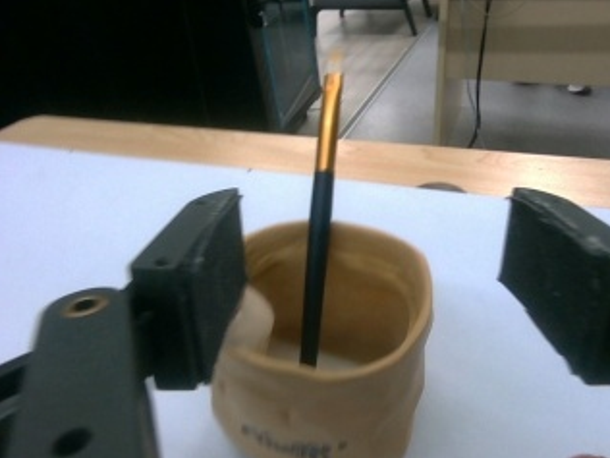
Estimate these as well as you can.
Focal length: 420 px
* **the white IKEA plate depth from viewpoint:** white IKEA plate not visible
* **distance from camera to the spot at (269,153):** 0.413 m
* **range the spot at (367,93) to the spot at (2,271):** 2.134 m
